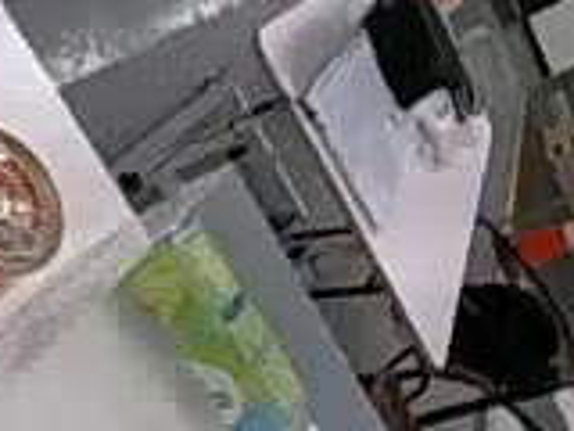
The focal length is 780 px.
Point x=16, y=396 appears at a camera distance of 39.2 centimetres.
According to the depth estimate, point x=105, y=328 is 45.6 centimetres from the camera.
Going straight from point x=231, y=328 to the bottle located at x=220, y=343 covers 1.2 centimetres.
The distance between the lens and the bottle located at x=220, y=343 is 47.6 centimetres.
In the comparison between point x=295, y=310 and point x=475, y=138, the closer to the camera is point x=295, y=310.
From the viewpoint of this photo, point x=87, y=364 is 43.8 centimetres away.
